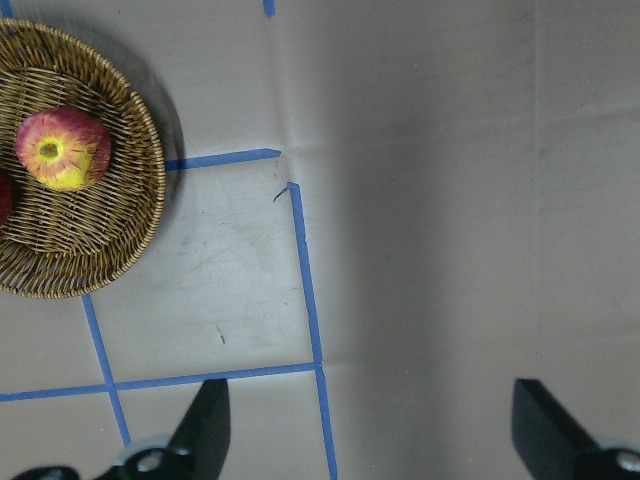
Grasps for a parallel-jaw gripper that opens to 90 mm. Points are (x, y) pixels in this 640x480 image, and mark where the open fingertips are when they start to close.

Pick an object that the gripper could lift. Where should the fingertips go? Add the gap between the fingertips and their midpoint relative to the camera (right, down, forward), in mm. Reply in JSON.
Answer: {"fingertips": [[54, 96], [82, 199]], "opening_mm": 90, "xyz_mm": [-225, -82, 410]}

